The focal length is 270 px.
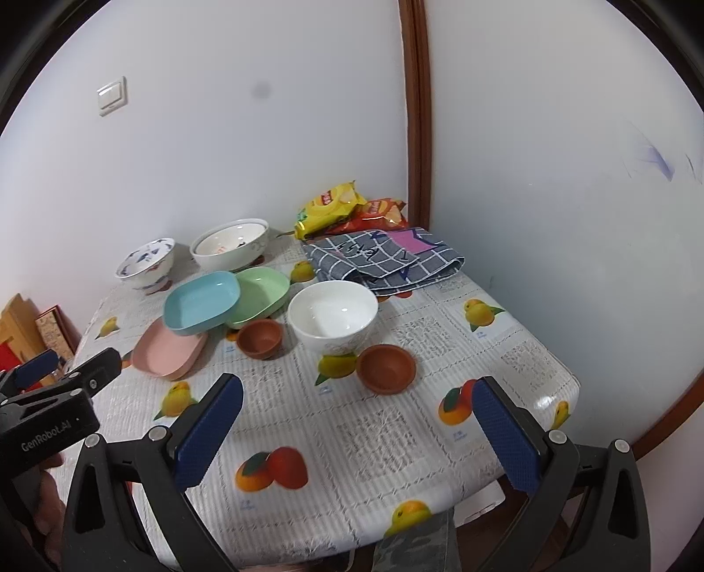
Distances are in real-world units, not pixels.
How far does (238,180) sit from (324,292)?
0.436m

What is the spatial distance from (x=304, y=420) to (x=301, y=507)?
0.108m

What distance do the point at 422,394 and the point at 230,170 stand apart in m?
0.660

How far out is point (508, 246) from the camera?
0.532m

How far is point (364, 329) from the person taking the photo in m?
0.334

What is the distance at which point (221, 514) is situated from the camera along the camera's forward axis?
195 mm

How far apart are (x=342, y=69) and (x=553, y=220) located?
62.0cm

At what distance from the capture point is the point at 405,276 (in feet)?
1.606

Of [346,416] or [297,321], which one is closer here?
[346,416]

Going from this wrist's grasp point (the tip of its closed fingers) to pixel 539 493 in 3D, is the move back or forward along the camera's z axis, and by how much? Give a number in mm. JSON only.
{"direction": "back", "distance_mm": 87}

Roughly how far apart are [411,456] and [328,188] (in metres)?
0.671

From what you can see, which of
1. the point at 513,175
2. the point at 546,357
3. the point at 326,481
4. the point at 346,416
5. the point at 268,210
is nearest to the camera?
the point at 326,481

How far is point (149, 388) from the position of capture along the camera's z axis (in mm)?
319

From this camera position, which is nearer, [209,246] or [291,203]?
[209,246]

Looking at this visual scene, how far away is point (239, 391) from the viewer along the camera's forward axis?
0.101 meters

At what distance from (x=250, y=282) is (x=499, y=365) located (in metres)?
0.465

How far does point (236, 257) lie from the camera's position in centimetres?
52.4

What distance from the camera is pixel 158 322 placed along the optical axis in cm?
40.5

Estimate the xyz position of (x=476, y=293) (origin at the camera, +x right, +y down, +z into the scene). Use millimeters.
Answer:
(217, -12, 464)

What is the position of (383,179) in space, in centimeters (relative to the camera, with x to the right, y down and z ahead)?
(7.6, -35.6, 74.3)

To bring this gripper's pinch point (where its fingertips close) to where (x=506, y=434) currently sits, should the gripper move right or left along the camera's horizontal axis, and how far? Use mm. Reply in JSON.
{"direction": "right", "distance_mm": 50}

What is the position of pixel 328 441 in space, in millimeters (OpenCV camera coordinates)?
(-33, 159, 275)

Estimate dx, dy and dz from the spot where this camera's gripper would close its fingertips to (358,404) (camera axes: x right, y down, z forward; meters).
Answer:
(0.000, 0.090, 0.185)

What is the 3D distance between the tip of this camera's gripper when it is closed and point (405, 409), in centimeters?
20.6

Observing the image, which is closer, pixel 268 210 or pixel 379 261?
pixel 379 261

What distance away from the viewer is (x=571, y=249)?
14.77 inches

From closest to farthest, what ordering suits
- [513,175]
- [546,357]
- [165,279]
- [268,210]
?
[546,357] → [513,175] → [165,279] → [268,210]
